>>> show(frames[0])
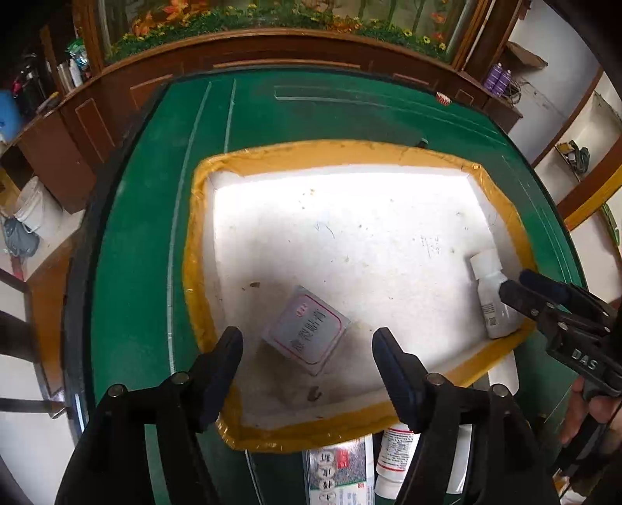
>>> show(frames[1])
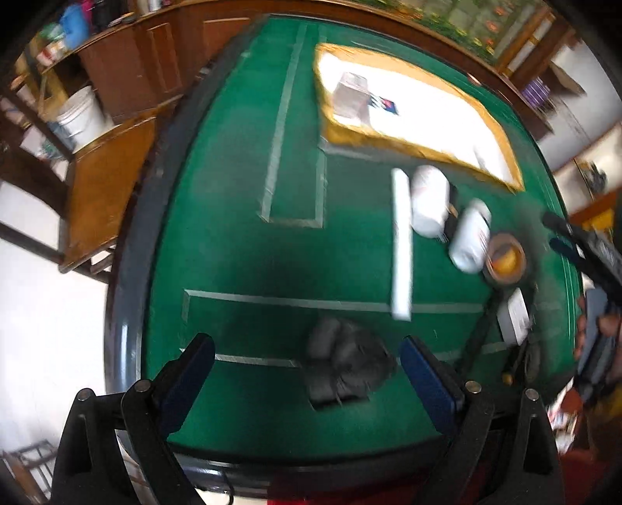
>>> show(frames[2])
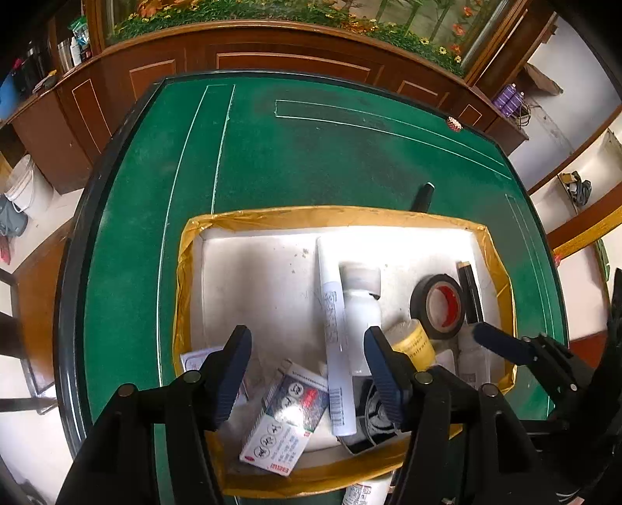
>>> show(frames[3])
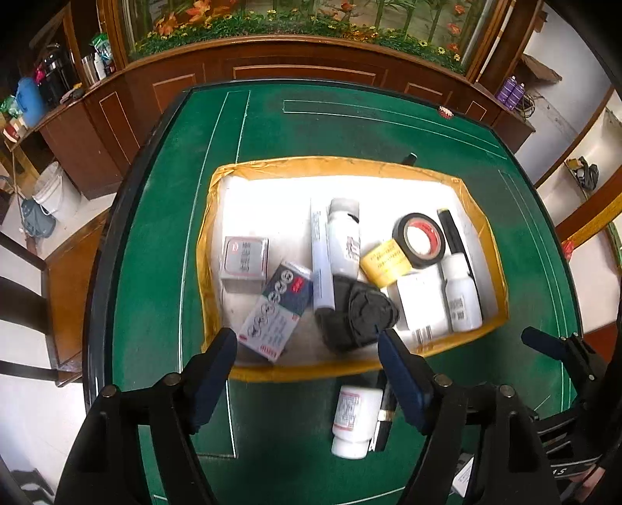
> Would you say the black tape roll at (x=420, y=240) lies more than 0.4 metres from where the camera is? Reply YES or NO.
NO
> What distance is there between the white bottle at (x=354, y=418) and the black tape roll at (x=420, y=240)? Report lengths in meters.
0.195 metres
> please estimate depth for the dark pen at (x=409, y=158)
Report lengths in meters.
0.305 metres
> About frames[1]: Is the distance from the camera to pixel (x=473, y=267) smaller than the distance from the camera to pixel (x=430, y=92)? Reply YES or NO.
YES
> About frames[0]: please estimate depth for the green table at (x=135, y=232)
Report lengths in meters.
0.177 metres
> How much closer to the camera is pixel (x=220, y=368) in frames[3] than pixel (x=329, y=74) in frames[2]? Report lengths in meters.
0.728 metres
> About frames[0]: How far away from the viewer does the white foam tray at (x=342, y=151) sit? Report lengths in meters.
0.176 metres
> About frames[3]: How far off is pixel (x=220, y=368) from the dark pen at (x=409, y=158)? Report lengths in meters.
0.352 metres
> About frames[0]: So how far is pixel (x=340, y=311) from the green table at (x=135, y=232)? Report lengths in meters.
0.193 metres
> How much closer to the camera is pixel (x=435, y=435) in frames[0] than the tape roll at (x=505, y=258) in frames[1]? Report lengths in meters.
0.136 metres
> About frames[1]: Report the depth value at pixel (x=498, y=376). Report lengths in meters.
0.185 metres
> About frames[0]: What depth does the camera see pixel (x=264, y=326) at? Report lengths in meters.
0.156 metres
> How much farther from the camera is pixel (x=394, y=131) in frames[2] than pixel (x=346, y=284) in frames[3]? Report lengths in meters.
0.121 metres
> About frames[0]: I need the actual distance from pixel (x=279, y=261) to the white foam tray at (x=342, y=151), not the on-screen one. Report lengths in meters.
0.102 metres
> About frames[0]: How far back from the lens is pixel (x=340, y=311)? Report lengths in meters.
0.167 metres
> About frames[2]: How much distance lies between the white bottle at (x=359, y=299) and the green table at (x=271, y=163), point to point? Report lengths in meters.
0.170 metres
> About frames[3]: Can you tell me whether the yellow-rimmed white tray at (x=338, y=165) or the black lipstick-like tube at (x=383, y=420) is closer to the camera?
the black lipstick-like tube
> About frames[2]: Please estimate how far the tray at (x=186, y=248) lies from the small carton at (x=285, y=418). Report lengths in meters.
0.123 metres
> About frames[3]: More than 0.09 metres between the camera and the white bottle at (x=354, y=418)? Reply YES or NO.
YES
